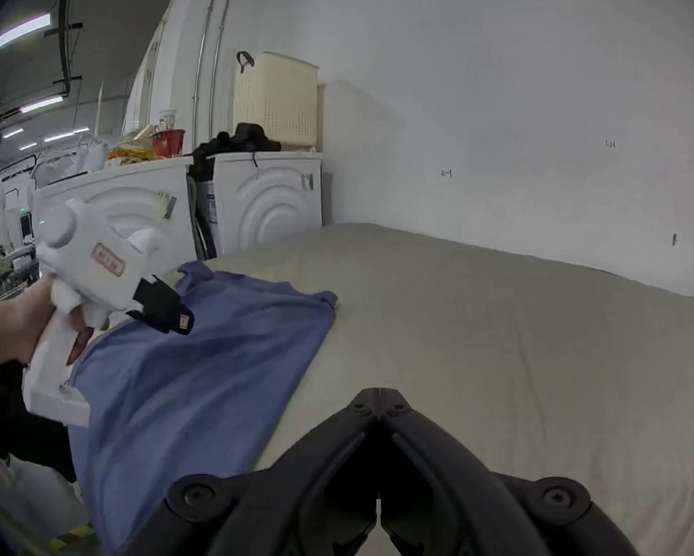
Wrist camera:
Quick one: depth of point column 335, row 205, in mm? 1368 millimetres
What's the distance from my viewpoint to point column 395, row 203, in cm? 113.8 centimetres
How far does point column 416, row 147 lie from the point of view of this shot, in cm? 99.1 centimetres
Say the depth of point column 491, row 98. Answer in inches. 28.5 inches
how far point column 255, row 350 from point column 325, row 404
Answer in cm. 14.0 centimetres
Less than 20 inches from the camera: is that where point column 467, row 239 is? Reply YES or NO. NO
